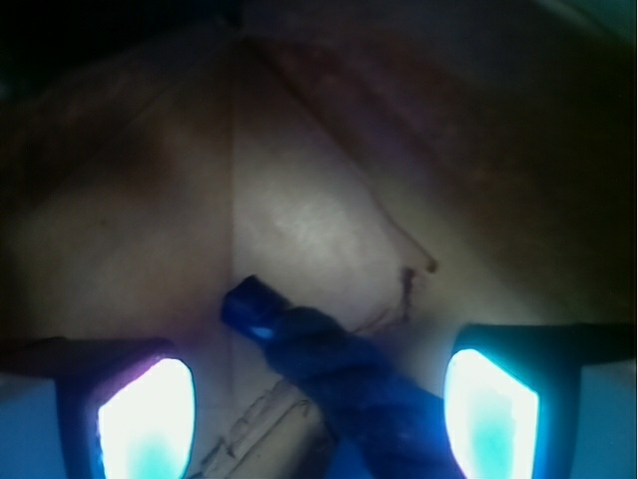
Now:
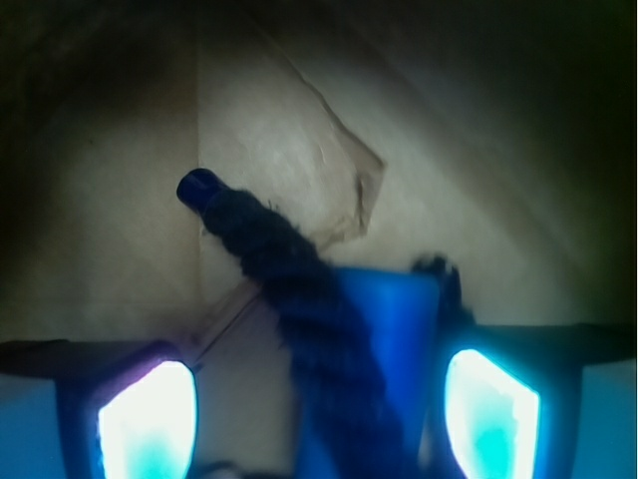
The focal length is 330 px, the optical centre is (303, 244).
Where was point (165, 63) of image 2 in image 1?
[196, 138]
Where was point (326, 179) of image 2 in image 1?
[370, 270]
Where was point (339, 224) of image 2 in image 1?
[382, 317]
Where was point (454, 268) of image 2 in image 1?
hidden
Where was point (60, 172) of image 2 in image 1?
[64, 256]
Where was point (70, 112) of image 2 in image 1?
[78, 186]
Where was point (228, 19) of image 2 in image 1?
[268, 95]
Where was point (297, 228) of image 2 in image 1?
[341, 324]
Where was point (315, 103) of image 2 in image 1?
[359, 190]
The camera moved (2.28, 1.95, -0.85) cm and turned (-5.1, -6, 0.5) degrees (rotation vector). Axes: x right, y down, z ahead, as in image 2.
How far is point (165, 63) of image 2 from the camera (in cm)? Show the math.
Same point in image 1: (196, 138)
Lens distortion: too large to triangulate
Estimated depth ≈ 10.2 cm
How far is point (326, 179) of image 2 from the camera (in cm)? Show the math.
Same point in image 1: (370, 270)
Lens distortion: small
Without the rotation = (370, 270) rotated by (5.1, 6, -0.5) degrees = (407, 240)
Shift in x = 407 − 326 = 81 px
Pixels from centre = 407 − 303 = 104 px
Depth = (focal length × move right − pixels from centre × move ahead) / shift = (330 × 2.28 − 104 × (-0.85)) / 81 = (752.4 − (-88.4)) / 81 = 840.8 / 81 = 10.4 cm
